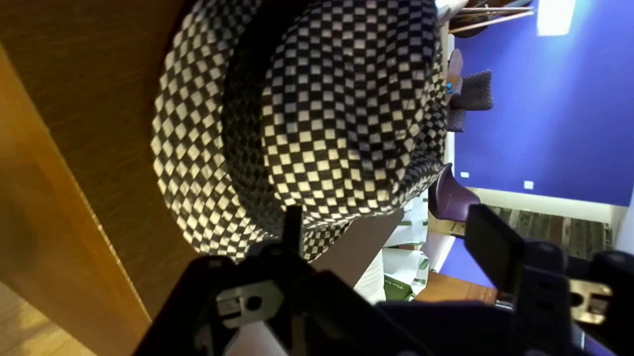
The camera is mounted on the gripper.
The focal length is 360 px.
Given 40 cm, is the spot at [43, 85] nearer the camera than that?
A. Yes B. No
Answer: A
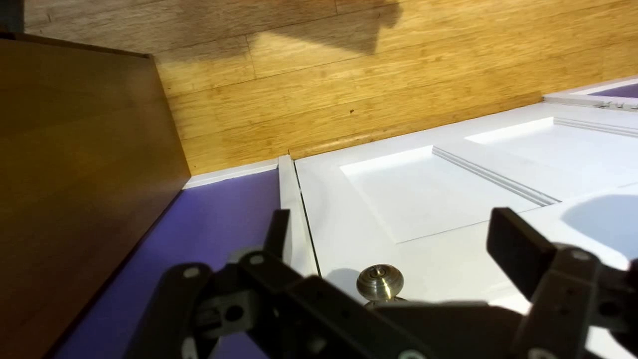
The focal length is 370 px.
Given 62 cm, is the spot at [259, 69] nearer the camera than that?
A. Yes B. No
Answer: B
